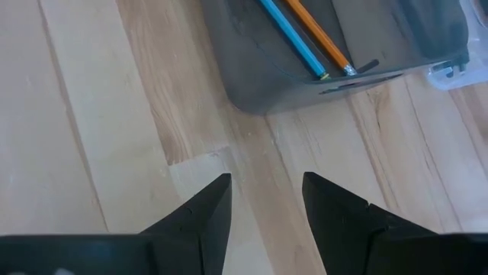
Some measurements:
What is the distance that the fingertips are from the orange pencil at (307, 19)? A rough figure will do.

17 centimetres

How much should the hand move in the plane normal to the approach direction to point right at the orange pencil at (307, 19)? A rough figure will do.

4 centimetres to the right / 8 centimetres up

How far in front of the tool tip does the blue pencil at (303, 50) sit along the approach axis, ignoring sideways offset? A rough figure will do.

12 centimetres

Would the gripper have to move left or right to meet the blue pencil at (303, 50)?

right

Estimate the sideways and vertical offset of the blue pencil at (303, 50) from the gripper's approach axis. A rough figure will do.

4 centimetres to the right / 5 centimetres up

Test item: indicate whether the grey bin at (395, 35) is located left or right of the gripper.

right

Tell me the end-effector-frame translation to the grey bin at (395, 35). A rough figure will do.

13 centimetres to the right / 7 centimetres up / 16 centimetres forward

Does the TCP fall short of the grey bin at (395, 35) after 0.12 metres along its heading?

yes

